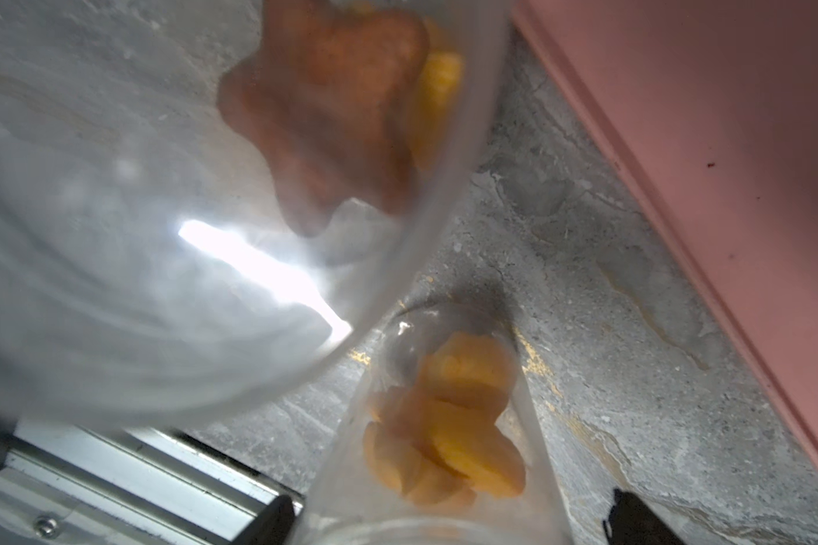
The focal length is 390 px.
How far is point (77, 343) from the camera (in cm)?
17.2
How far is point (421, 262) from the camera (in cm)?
15.8
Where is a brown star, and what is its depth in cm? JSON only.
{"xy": [326, 105], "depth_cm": 7.6}
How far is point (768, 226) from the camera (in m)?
0.148
